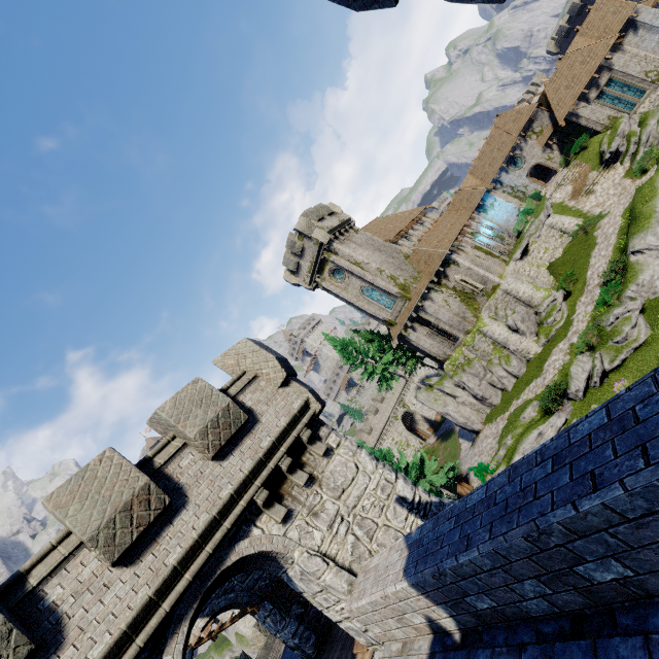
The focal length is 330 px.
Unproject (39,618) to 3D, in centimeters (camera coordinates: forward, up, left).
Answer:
(547, -480, 481)

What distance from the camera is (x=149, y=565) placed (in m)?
6.30

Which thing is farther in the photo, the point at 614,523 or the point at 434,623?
the point at 434,623

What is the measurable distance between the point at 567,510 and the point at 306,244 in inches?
1317

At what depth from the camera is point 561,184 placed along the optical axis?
35.7 meters

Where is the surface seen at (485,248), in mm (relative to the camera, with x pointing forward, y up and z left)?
(34094, 8364, -16141)

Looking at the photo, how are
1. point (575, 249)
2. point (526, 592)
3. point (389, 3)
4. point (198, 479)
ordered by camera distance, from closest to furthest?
point (526, 592) → point (389, 3) → point (198, 479) → point (575, 249)

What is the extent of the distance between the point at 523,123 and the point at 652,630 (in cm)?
4737

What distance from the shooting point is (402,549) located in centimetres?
580

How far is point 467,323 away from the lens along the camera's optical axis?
101ft

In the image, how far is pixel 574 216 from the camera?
104 ft

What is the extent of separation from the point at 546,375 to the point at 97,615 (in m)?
27.8

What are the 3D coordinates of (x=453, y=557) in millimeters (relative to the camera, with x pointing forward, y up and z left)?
(4027, -2788, -1517)

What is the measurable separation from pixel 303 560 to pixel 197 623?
8.33 metres

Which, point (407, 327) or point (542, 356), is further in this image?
point (407, 327)

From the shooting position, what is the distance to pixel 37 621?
5.44 meters

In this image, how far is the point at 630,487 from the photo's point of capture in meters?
2.37

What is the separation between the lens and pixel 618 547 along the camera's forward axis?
105 inches

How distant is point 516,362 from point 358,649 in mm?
25319

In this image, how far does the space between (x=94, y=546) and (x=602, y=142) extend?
4356 centimetres

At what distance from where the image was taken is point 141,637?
5.67 meters

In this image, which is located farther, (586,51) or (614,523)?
(586,51)

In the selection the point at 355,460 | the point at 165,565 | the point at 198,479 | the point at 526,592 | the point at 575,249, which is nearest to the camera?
the point at 526,592
